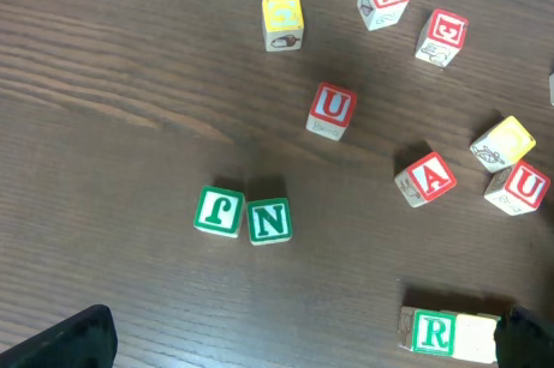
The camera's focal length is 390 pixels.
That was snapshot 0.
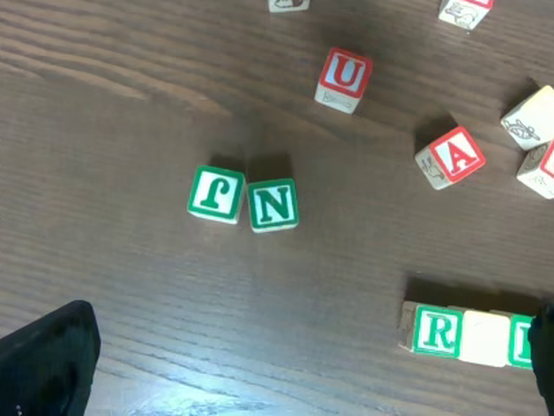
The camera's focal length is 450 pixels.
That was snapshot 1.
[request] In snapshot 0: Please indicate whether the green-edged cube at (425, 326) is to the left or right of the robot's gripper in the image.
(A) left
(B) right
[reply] B
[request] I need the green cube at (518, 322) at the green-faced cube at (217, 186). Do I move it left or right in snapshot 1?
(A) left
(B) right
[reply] A
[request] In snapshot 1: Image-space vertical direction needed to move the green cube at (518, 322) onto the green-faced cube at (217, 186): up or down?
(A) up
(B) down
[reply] A
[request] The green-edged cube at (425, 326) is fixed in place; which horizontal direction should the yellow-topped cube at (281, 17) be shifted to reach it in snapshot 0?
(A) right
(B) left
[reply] A
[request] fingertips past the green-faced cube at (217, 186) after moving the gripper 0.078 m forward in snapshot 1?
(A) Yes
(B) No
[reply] B
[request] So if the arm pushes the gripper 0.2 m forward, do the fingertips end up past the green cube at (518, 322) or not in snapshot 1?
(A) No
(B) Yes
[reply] B
